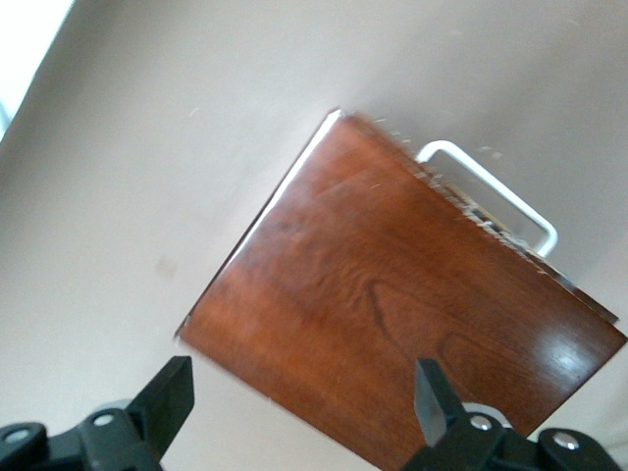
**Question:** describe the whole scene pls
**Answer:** A polished wood-grain piece sits at an angle on a plain off-white surface, and a pale U-shaped handle sticks out from its upper right side. Two black gripper fingers with silver screws come in from the bottom corners. There's a bright patch in the top left corner and a light reflection on the wood.

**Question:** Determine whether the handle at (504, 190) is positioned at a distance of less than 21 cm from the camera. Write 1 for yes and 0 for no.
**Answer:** 0

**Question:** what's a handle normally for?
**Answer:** It's for gripping something so you can pull, open or carry it.

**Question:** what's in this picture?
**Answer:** A glossy reddish-brown wooden box or panel with a pale metal handle on one side, sitting on a light surface with black gripper fingers at the bottom edge.

